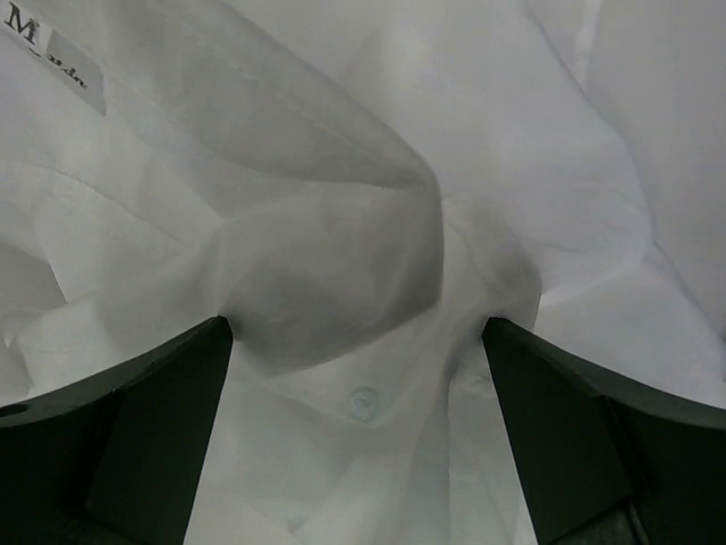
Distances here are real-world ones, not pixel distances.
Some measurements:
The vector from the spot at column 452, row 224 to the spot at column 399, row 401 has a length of 7.5cm.
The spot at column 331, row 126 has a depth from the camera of 18.3cm.
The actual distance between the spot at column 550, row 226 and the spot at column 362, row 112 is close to 9.1cm.
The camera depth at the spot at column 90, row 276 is 18.5cm.
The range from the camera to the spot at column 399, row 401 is 18.2cm.
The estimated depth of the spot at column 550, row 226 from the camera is 17.4cm.
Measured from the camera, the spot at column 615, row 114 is 19.3cm away.
